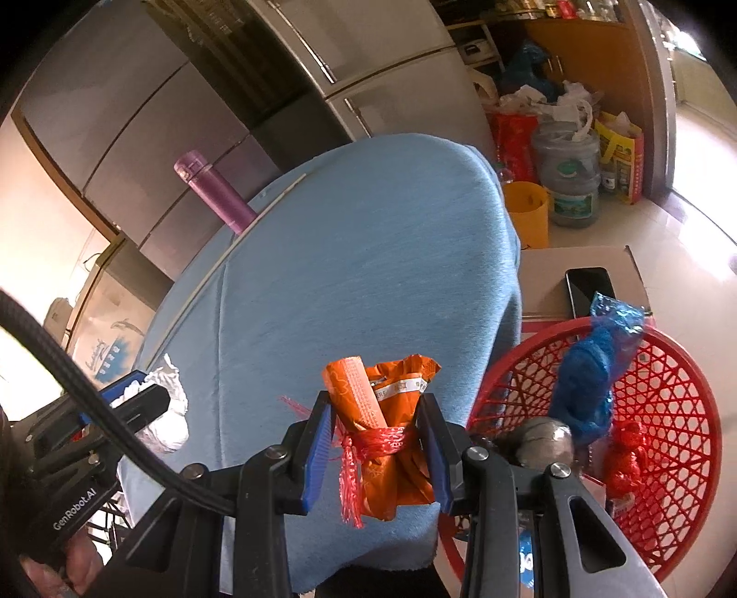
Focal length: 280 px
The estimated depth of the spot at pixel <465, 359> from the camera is 6.7 inches.
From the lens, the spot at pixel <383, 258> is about 10.3 inches away.
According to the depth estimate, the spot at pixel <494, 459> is 2.8 inches from the camera.
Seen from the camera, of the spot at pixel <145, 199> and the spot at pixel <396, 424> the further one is the spot at pixel <145, 199>.
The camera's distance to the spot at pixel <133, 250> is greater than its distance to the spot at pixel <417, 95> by 9.7 inches.
